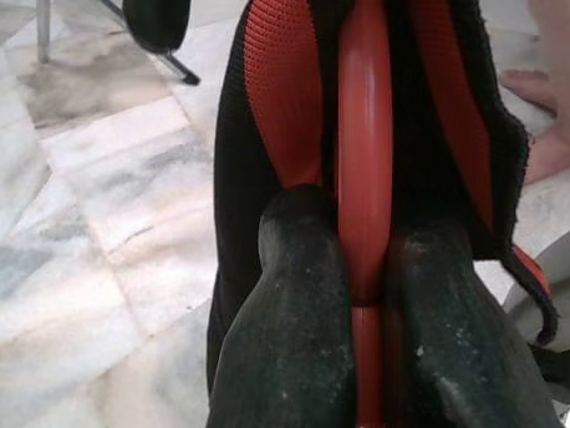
| more distant: the surface at (66,123) or the surface at (40,373) | The surface at (66,123). |
| the surface at (375,326) depth estimate | 80 mm. |
| d(the surface at (375,326), the surface at (370,18)) | 49 mm. |
